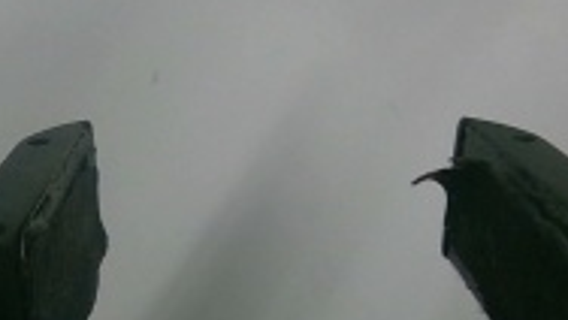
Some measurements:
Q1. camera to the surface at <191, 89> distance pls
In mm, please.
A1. roughly 168 millimetres

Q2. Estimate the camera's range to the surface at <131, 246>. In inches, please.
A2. roughly 6.0 inches

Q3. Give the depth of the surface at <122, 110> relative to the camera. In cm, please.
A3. roughly 16.3 centimetres

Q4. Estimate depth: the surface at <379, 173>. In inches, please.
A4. roughly 6.8 inches

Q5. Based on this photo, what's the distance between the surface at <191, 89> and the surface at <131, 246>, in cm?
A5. roughly 4.3 centimetres

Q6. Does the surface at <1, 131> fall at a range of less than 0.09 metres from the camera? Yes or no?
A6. no

